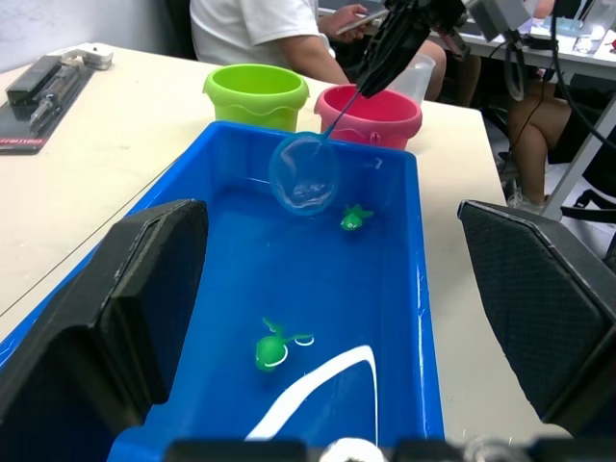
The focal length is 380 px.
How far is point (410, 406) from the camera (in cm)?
17.3
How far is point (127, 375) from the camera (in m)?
0.06
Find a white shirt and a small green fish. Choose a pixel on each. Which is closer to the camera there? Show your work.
White shirt: pixel (234, 31), depth ≈ 86.8 cm
Small green fish: pixel (351, 221), depth ≈ 35.0 cm
Comparison: 35.0 < 86.8
Closer to the camera: small green fish
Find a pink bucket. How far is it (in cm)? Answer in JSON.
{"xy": [388, 127], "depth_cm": 34.6}
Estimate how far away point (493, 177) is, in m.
0.49
